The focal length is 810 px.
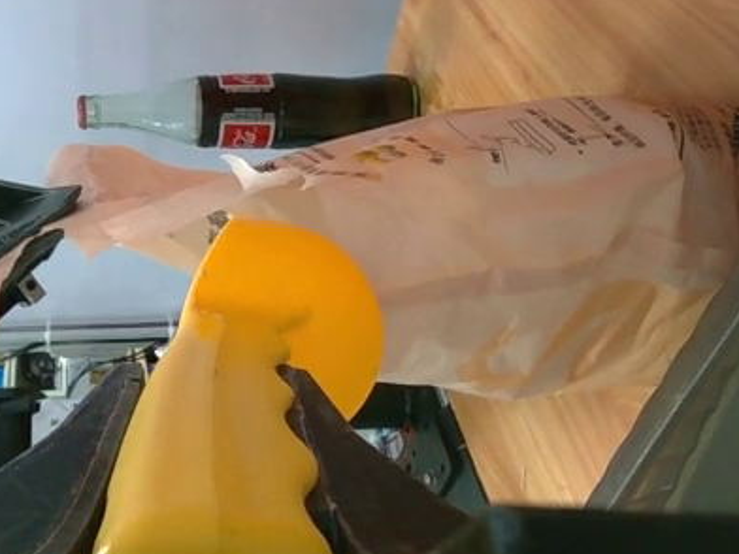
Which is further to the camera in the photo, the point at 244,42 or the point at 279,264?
the point at 244,42

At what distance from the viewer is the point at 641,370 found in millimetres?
345

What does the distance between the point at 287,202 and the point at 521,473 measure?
0.357 meters

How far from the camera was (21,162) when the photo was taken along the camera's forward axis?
79.6cm

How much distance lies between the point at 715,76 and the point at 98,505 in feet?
1.236

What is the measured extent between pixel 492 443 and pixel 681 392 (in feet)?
1.138

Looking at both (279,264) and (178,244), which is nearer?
(279,264)

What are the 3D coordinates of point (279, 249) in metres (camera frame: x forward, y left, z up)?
(0.180, 0.020, 0.006)

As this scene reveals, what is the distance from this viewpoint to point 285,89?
668 mm

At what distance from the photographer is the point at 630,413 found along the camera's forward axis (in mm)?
457

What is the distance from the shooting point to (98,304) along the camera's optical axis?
0.959m

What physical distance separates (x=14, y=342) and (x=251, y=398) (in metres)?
0.929

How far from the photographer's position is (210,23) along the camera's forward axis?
0.752 metres

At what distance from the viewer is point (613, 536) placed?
0.042 m

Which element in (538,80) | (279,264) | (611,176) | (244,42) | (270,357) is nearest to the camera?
(270,357)

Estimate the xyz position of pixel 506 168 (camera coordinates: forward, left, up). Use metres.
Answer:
(0.301, -0.046, 0.038)

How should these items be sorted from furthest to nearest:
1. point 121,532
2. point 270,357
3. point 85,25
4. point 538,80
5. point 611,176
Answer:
1. point 85,25
2. point 538,80
3. point 611,176
4. point 270,357
5. point 121,532

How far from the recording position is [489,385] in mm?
313

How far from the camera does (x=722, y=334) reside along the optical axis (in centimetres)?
25.6

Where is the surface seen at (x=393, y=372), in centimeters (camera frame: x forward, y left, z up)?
(29.2, -0.7, -3.4)

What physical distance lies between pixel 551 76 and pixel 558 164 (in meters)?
0.228

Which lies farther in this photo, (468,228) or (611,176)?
(611,176)

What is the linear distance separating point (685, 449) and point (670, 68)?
20.9 centimetres
